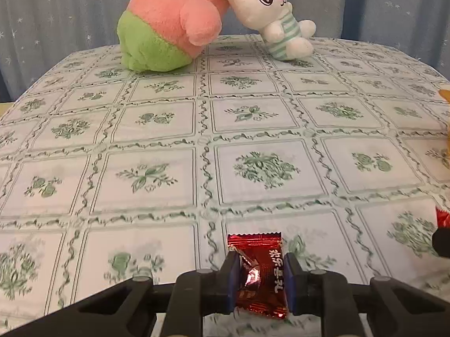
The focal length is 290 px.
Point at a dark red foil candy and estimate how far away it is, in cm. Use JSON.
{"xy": [260, 276], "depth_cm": 14.7}
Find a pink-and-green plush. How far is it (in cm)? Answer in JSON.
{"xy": [168, 26], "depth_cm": 31.7}
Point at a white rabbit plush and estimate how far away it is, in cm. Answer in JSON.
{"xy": [271, 10], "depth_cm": 37.5}
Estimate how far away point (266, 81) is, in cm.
37.1
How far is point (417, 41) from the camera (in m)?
0.682
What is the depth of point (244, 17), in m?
0.376
